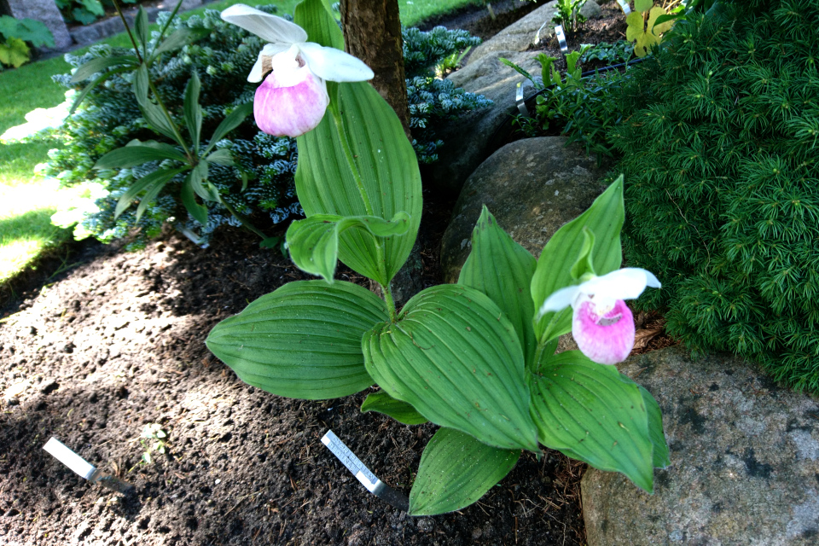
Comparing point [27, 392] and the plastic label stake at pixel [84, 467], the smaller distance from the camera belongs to the plastic label stake at pixel [84, 467].
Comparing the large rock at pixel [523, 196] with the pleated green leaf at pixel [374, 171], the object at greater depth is the large rock.
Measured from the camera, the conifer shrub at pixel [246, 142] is 803mm away.
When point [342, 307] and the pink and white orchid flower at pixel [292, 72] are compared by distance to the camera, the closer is the pink and white orchid flower at pixel [292, 72].
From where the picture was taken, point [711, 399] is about 563mm away.
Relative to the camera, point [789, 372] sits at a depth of 539mm.
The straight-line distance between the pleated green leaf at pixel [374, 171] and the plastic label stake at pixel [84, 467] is 416mm.
